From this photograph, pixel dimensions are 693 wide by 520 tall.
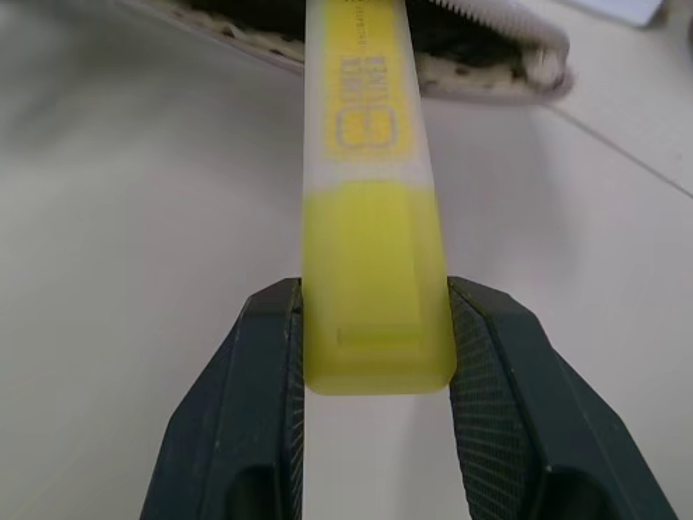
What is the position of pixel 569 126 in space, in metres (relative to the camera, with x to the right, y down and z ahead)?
(0.113, -0.068, 0.285)

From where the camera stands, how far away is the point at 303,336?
8.9cm

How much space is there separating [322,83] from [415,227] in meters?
0.041

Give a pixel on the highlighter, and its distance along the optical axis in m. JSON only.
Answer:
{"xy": [362, 182], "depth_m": 0.101}

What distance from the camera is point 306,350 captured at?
0.088 meters

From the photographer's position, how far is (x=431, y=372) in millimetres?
86

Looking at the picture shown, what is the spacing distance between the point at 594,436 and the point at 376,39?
0.095 m

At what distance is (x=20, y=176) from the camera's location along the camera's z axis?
0.196 metres

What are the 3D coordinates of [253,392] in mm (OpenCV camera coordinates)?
(-11, 16, 65)

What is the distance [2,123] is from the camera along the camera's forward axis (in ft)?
0.675

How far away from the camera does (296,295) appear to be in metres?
0.087

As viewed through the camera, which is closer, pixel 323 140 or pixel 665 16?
pixel 323 140

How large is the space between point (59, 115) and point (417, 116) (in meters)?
0.165

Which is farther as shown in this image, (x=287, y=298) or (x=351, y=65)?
(x=351, y=65)

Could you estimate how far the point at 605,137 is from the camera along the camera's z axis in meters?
0.287

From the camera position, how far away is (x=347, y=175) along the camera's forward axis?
10.2 cm
